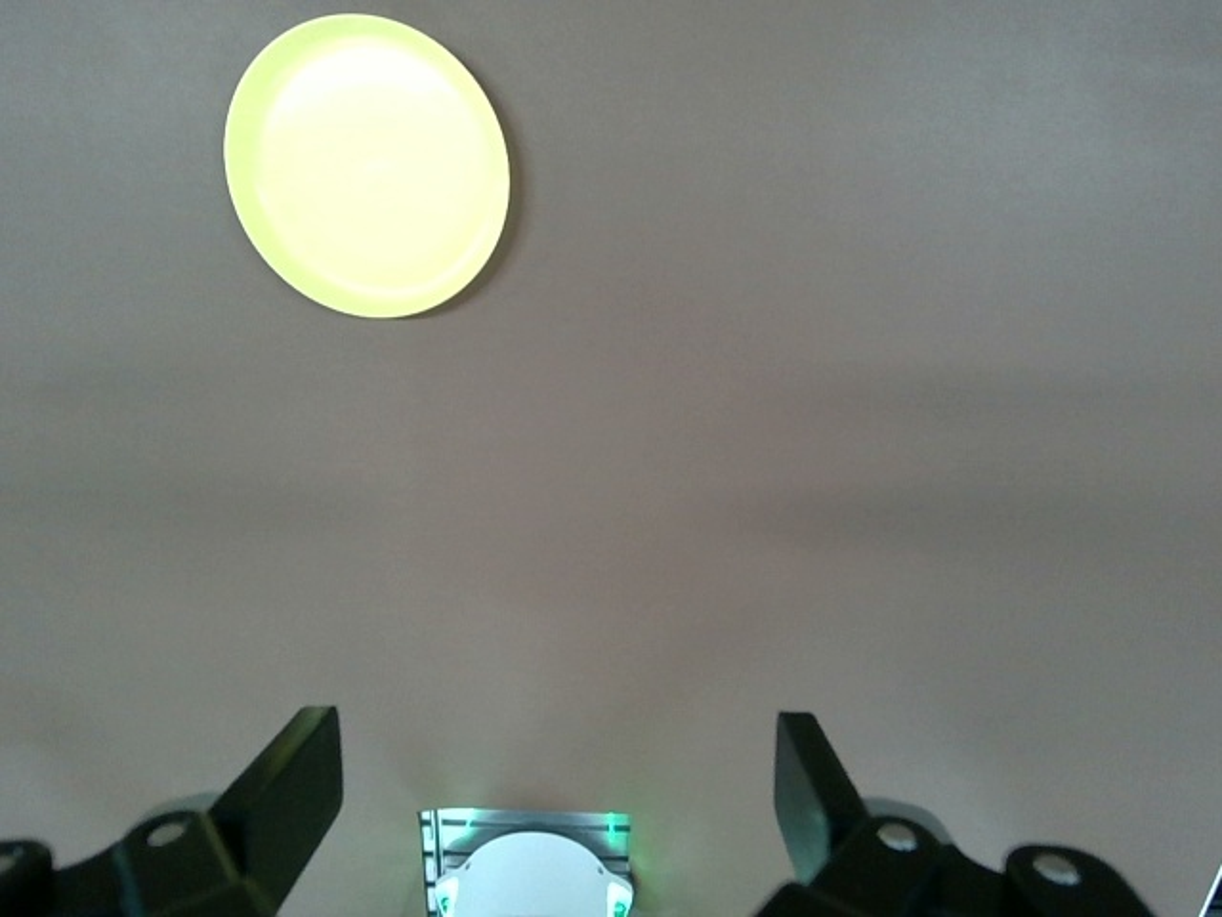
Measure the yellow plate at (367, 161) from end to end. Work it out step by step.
Real size ≈ 18.6 cm
Endpoints: (269, 263), (463, 69)
Apparent size = √((463 - 269)² + (263 - 69)²) = 274 px
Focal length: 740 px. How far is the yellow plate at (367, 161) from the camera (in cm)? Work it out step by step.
Distance from the camera = focal length × real size / apparent size = 740 × 18.6 / 274 = 50.2 cm
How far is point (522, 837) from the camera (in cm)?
67.2
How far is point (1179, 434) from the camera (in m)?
0.565
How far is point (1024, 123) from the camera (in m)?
0.488
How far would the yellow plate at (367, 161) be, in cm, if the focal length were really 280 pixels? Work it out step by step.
Distance from the camera = focal length × real size / apparent size = 280 × 18.6 / 274 = 19.0 cm
